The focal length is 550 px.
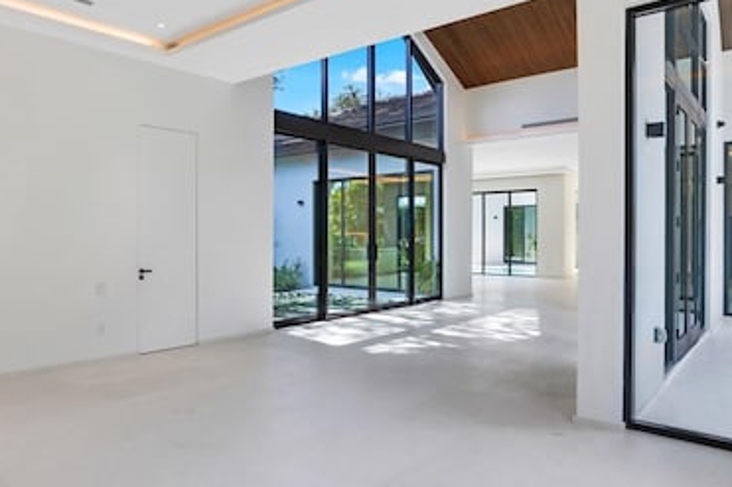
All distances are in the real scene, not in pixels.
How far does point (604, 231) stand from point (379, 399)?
203cm

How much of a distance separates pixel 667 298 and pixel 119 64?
5714 millimetres

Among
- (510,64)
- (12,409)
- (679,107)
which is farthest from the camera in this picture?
(510,64)

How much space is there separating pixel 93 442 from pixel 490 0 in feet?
14.8

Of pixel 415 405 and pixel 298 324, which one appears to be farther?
pixel 298 324

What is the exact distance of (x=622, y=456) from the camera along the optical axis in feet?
11.7

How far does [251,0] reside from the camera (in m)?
4.74

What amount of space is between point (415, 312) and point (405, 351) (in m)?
3.15

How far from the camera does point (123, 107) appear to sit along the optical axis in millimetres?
5658

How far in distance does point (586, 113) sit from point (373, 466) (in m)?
2.78

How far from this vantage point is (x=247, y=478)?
2.94 metres

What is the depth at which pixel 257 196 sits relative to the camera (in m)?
7.26

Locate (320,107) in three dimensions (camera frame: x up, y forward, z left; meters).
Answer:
(2.04, 8.32, 0.74)

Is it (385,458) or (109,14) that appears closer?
(385,458)

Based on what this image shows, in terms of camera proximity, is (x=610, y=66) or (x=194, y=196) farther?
(x=194, y=196)

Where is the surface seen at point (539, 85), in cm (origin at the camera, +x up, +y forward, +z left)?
(283, 1057, -299)

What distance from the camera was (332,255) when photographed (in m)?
8.46

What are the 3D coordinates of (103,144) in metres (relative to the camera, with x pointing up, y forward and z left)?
(1.04, 5.48, 2.79)

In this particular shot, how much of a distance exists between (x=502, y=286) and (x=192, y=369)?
993 cm

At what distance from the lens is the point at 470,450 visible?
3.50 metres

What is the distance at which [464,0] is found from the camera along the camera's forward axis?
4773 millimetres

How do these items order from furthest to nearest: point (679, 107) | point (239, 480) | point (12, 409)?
1. point (679, 107)
2. point (12, 409)
3. point (239, 480)

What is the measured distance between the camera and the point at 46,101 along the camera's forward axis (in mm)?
4983
